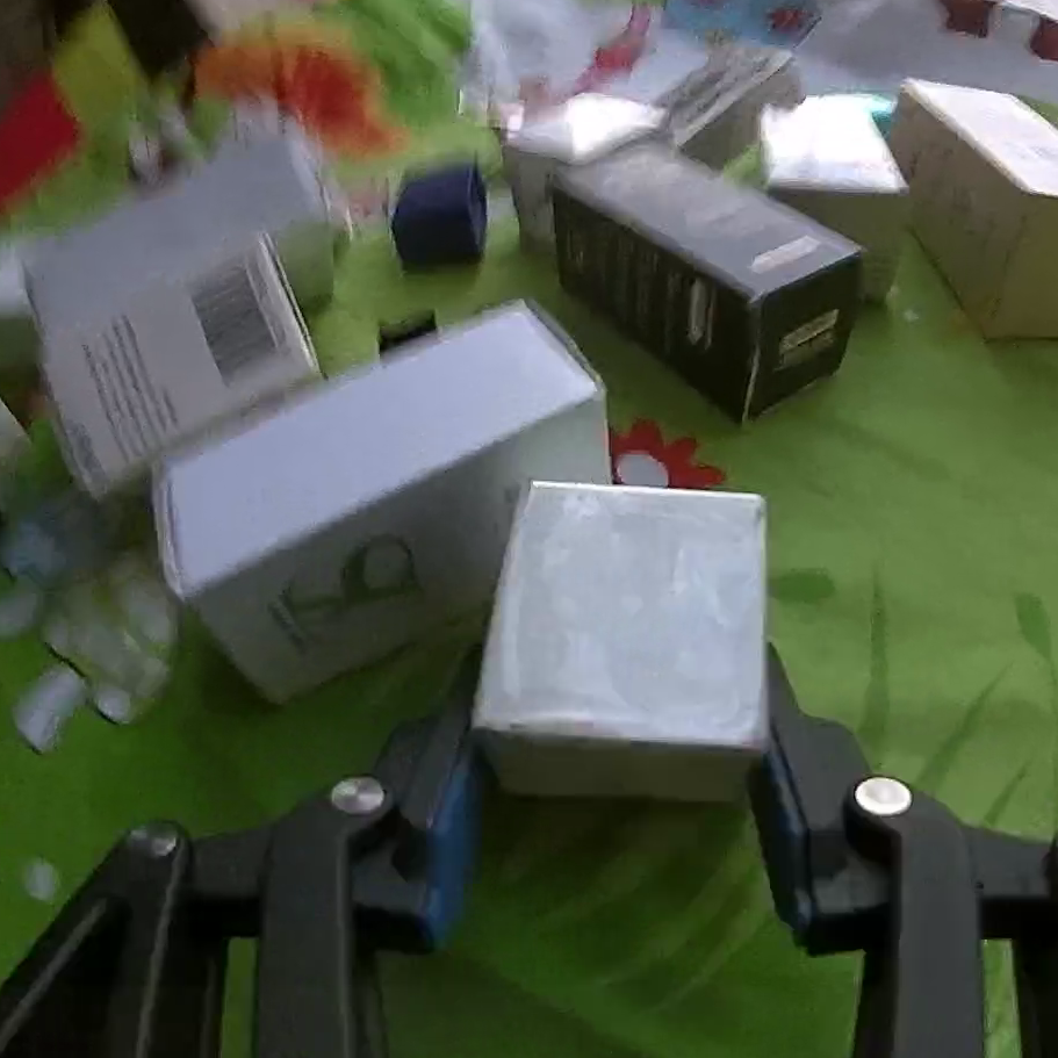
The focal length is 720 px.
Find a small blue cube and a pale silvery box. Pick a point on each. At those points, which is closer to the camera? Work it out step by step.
Small blue cube: at (441, 216), depth ≈ 22.0 cm
Pale silvery box: at (631, 634), depth ≈ 9.7 cm
Compare the depths: 9.7 < 22.0
Closer: pale silvery box
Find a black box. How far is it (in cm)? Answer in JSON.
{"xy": [706, 286], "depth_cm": 16.1}
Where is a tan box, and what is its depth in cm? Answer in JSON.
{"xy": [1020, 210], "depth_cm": 16.9}
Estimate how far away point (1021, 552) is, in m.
0.143
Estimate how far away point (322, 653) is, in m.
0.124
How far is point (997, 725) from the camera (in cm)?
11.7
